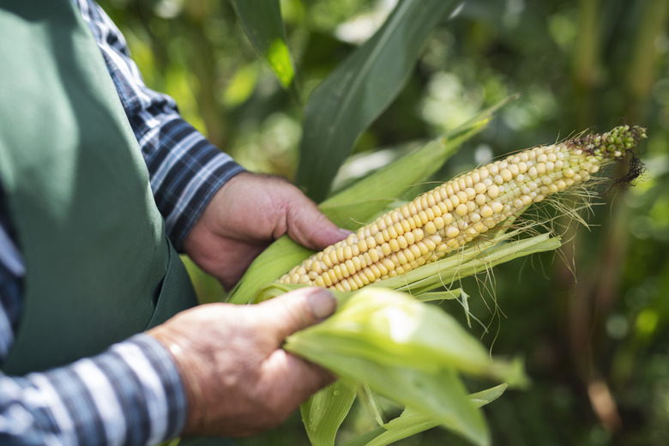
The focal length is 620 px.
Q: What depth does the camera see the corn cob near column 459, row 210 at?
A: Approximately 30.6cm.
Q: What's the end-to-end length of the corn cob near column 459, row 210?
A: Around 19.5cm, longest side.
